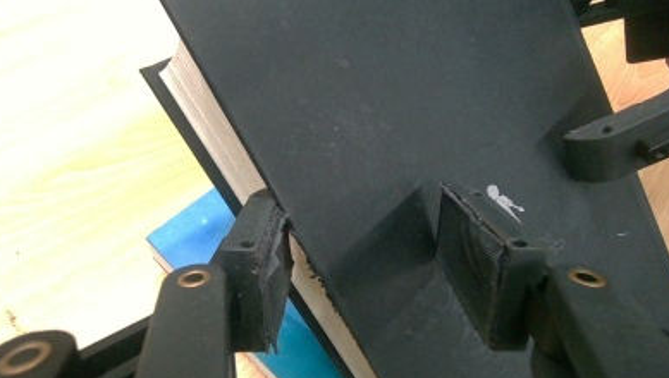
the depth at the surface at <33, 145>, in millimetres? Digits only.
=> 231
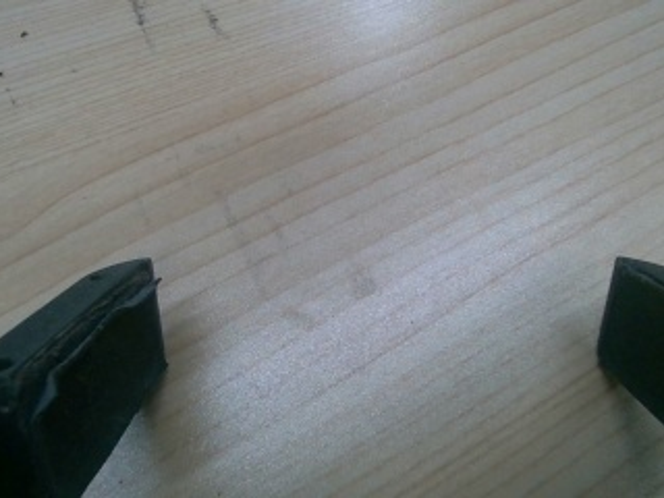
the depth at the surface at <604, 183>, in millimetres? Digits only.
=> 117
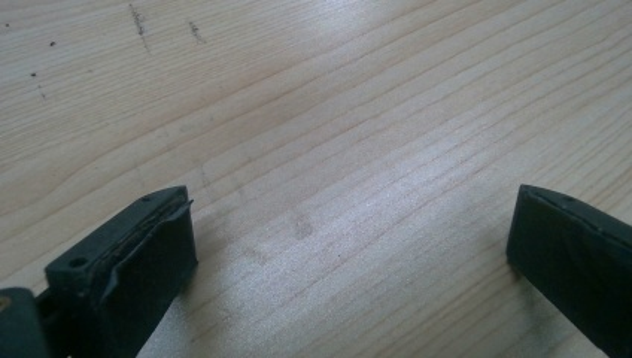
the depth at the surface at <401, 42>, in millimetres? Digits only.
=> 137
